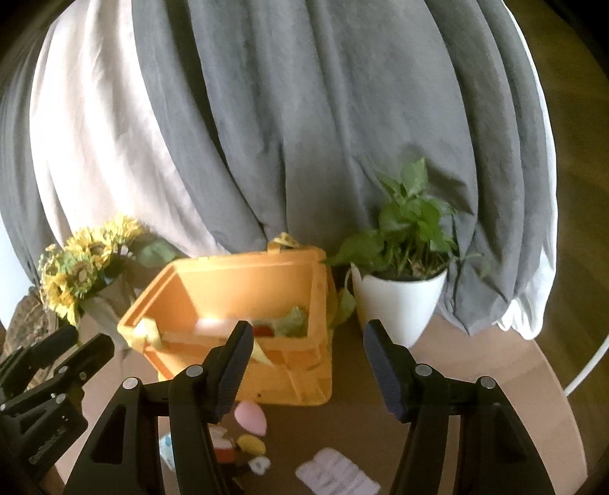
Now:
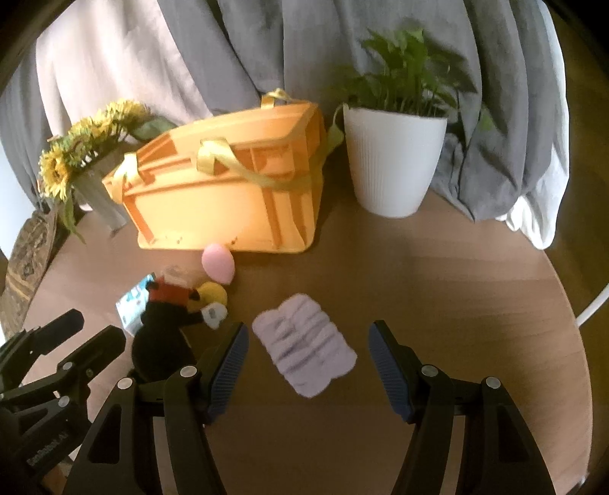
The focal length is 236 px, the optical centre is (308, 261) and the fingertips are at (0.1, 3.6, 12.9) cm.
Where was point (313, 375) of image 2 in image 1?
out of view
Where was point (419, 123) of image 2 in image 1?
[422, 286]
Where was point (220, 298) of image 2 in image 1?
[260, 450]
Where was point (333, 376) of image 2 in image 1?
out of view
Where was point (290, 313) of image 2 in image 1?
[327, 467]
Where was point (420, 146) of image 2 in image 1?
[423, 299]
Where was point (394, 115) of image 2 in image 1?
[401, 283]
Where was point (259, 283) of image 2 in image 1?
[290, 432]
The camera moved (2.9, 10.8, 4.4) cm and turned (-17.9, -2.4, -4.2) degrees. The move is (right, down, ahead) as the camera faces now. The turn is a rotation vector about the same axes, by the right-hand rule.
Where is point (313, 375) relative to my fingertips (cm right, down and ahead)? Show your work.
In image 1: out of view, so can't triangulate
Estimated depth ≈ 15.5 cm
Right of the camera ≈ 0.4 cm
Down from the camera ≈ 8.1 cm
Offset = (right, down, depth) − fingertips = (0.4, 8.1, 15.5) − (0.1, 3.6, 12.9) = (0.3, 4.5, 2.6) cm
Would the fingertips close on that exact spot? no
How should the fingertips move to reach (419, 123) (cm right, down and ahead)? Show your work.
In image 1: (422, 286)
Lens distortion: too large to triangulate
Estimated depth ≈ 19.8 cm
Right of the camera ≈ 11.8 cm
Down from the camera ≈ -14.8 cm
Offset = (right, down, depth) − fingertips = (11.8, -14.8, 19.8) − (0.1, 3.6, 12.9) = (11.7, -18.4, 6.9) cm
Would the fingertips close on that exact spot? no
